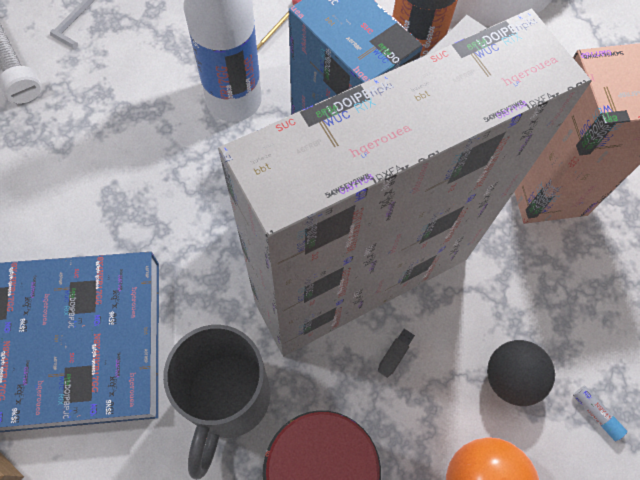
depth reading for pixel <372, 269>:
46.2 centimeters
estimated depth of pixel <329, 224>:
33.5 centimeters
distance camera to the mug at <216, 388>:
55.6 centimeters
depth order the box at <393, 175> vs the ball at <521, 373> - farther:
the ball
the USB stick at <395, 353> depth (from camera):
56.9 centimeters
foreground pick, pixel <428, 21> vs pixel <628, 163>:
pixel <628, 163>
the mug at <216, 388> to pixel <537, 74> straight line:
37.1 centimeters
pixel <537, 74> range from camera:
34.8 centimeters
